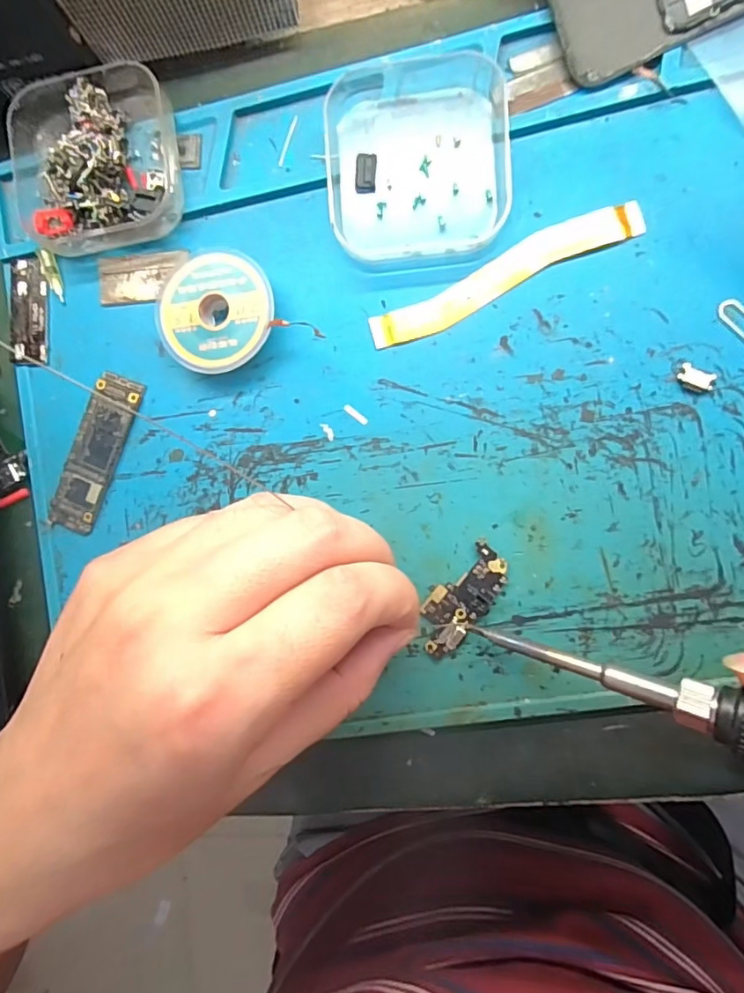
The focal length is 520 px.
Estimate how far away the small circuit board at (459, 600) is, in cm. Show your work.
Opposite edges: (504, 559), (425, 651)
Physical size ≈ 4.4 cm
Apparent size = √((504 − 425)² + (651 − 559)²) = 121 px
Distance from the camera = focal length × physical size / apparent size = 520 × 4.4 / 121 = 18.9 cm
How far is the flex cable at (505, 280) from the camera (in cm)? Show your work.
Opposite edges: (373, 338), (639, 209)
Physical size ≈ 10.8 cm
Apparent size = √((639 − 373)² + (338 − 209)²) = 296 px
Distance from the camera = focal length × physical size / apparent size = 520 × 10.8 / 296 = 19.0 cm
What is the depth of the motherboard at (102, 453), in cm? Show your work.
Opposite edges: (123, 377), (65, 529)
Physical size ≈ 6.5 cm
Apparent size = √((123 − 65)² + (529 − 377)²) = 163 px
Distance from the camera = focal length × physical size / apparent size = 520 × 6.5 / 163 = 20.7 cm
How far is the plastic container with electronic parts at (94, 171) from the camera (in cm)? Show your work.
Opposite edges: (94, 67), (94, 255)
Physical size ≈ 7.2 cm
Apparent size = 255 − 67 = 188 px
Distance from the camera = focal length × physical size / apparent size = 520 × 7.2 / 188 = 19.9 cm
